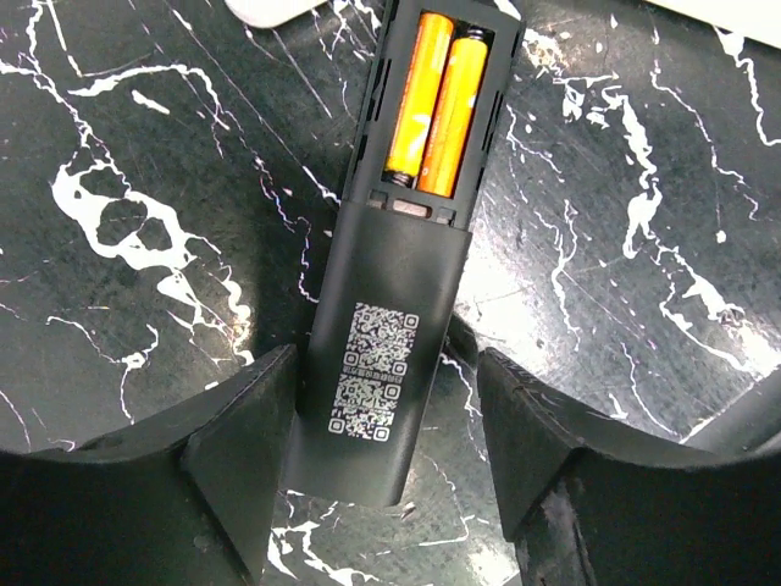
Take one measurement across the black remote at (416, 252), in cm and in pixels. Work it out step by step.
Actual size ~ 3.7 cm
Edge pixels: (334, 233), (463, 263)
Apparent size = sqrt((463 - 334)**2 + (263 - 233)**2) = 132 px
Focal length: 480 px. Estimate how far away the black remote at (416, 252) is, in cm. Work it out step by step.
Distance = focal length * actual size / apparent size = 480 * 3.7 / 132 = 13.5 cm
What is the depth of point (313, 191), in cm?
14.4
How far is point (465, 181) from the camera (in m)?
0.129
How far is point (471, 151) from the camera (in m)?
0.128
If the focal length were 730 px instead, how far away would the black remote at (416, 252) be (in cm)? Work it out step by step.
Distance = focal length * actual size / apparent size = 730 * 3.7 / 132 = 20.5 cm
